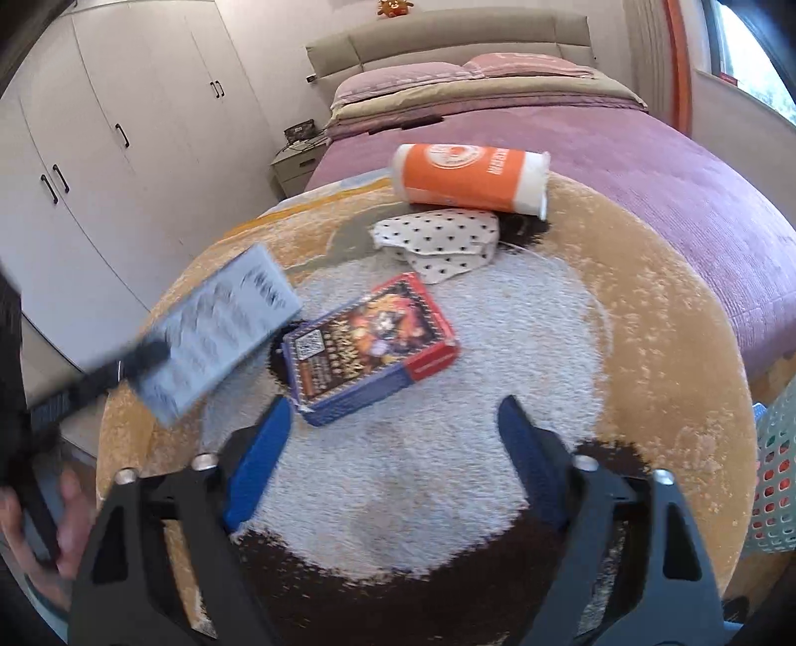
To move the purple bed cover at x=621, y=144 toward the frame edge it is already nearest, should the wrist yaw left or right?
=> Left.
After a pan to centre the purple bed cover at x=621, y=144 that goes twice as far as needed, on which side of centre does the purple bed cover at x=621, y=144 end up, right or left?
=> Left.
